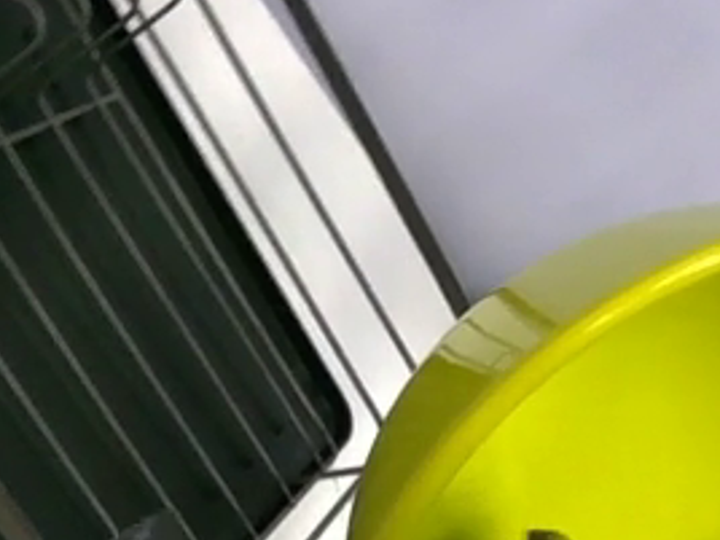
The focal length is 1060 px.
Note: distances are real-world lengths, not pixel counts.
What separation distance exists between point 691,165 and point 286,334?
34.2 cm

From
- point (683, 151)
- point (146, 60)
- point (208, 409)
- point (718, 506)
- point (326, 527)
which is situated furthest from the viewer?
point (683, 151)

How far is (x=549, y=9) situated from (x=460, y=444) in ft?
2.053

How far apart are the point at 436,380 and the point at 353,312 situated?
18.61 inches

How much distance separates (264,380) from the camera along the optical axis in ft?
1.602

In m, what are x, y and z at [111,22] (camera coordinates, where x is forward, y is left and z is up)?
(0.496, 0.111, 0.109)

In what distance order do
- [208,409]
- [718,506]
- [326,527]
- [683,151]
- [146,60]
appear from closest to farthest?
[718,506] < [208,409] < [146,60] < [326,527] < [683,151]

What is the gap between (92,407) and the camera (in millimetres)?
406

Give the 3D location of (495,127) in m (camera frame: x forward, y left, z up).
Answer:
(0.750, -0.095, 0.097)

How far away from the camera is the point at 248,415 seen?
1.546 ft

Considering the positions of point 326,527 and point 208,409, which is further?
point 326,527

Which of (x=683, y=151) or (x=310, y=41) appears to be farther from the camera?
(x=683, y=151)

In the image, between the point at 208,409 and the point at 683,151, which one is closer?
the point at 208,409

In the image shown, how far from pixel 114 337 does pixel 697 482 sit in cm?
30.8

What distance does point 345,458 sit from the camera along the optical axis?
20.47 inches

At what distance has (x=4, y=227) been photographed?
0.405 meters

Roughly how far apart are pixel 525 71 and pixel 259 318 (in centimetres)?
30.8

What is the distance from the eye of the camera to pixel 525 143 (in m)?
0.749

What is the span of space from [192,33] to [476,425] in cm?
47.0

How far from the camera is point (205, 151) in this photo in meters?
0.529

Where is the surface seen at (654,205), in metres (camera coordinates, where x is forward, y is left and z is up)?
(0.743, -0.206, 0.044)

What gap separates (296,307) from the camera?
538mm

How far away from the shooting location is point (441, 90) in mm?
746
